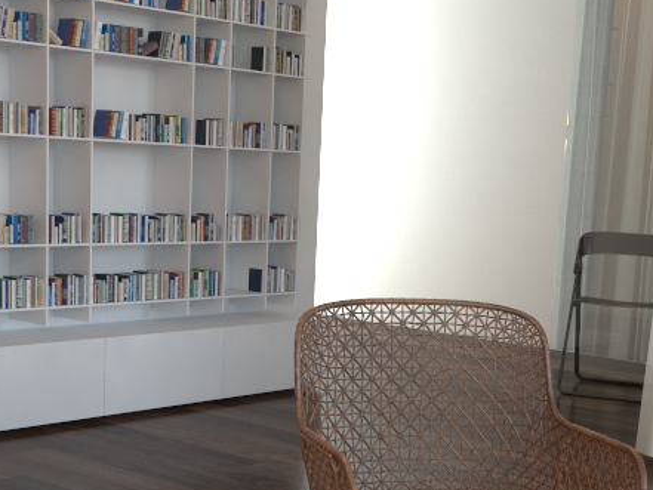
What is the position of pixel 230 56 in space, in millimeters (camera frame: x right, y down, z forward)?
(-398, -775, 5663)

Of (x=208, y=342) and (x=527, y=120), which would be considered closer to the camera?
(x=208, y=342)

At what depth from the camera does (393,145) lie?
28.2ft

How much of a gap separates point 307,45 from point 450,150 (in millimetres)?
2149

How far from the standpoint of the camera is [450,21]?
326 inches

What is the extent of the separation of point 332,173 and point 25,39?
13.7 feet

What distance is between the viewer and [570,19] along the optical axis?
25.3 ft

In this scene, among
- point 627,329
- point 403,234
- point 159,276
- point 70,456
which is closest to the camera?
point 627,329

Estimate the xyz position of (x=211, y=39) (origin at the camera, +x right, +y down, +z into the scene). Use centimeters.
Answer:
(-47, -84, 560)

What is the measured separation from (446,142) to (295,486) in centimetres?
442

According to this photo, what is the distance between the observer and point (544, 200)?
7842 millimetres

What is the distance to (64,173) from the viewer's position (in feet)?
17.3

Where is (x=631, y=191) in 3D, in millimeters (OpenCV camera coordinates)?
(887, -154, 3819)

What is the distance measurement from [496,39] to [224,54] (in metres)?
2.81

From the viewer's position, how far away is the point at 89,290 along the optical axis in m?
5.18

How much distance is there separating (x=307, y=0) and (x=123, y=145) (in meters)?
1.10

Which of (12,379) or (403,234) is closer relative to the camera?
(12,379)

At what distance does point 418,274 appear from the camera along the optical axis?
8.47 m

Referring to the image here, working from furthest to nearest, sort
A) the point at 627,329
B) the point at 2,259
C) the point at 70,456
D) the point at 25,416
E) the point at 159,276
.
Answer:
the point at 159,276, the point at 2,259, the point at 25,416, the point at 70,456, the point at 627,329

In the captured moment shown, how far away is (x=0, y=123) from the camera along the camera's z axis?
15.9 feet

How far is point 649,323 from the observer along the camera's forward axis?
378cm

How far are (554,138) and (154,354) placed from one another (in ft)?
11.2

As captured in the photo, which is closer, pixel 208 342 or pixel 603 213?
pixel 603 213
